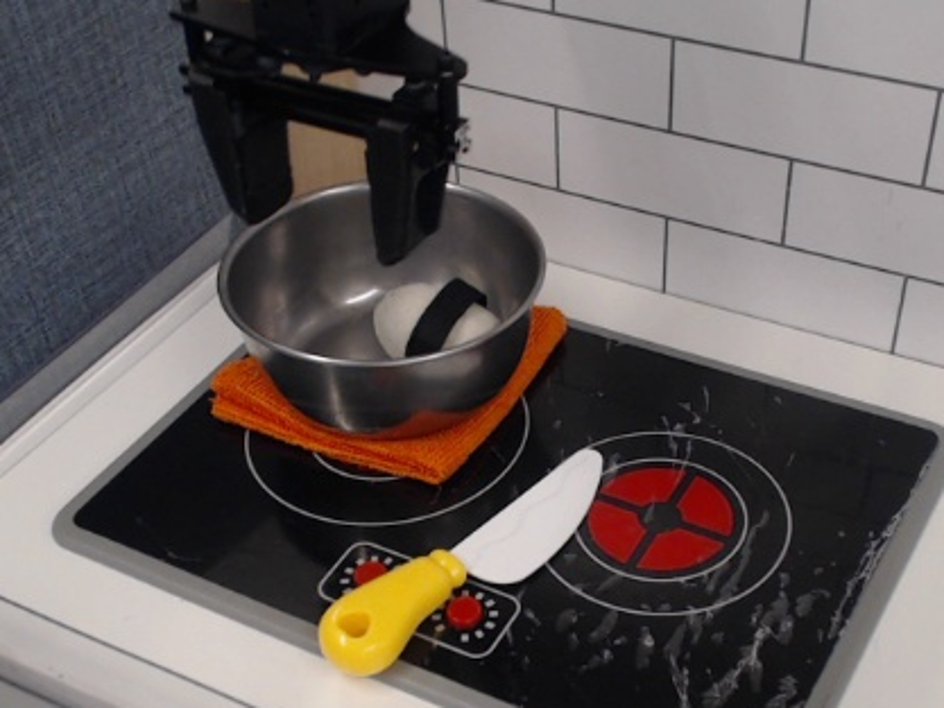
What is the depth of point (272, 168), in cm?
46.4
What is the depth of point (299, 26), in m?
0.404
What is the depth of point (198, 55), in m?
0.440
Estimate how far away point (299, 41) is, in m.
0.407
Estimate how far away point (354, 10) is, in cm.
40.9
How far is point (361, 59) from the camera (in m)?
0.405
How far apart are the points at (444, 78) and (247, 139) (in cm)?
8.4
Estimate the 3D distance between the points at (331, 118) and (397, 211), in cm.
3.6
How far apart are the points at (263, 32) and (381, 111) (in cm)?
4.1
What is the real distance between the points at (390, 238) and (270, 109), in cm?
5.6
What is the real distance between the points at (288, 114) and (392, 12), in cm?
4.5
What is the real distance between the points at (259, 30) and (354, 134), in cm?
4.0
